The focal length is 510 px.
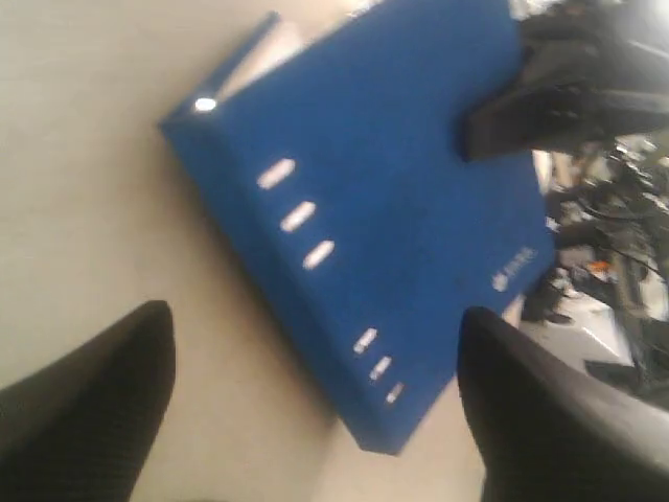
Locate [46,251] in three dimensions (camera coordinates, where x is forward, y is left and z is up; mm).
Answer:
(157, 86, -7)

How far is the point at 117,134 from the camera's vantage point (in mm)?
190

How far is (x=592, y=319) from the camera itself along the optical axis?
1.446 metres

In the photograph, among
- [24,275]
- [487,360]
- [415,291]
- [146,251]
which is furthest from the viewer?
[415,291]

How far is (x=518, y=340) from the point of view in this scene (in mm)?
101

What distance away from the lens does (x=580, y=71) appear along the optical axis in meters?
0.263

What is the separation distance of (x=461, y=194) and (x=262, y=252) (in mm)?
123

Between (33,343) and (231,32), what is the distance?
184 millimetres

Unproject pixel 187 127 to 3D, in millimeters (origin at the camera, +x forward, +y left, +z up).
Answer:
(179, 50, 35)

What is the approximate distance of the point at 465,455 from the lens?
16.11 inches

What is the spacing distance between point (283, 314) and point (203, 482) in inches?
2.68

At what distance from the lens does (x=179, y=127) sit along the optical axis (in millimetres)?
182

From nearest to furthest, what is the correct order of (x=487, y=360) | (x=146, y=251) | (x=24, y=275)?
(x=487, y=360), (x=24, y=275), (x=146, y=251)

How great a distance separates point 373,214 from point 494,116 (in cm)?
9.0

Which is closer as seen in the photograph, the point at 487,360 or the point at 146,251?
the point at 487,360

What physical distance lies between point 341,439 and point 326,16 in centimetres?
28.7

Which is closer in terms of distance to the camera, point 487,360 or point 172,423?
point 487,360

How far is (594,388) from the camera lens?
0.084 metres

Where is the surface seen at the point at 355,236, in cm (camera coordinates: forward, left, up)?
(21.8, -1.0, -0.4)

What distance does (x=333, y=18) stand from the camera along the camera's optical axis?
0.389 meters

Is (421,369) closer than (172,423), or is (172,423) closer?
(172,423)

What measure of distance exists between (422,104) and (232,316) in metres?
0.130

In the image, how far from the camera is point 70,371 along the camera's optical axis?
84 mm
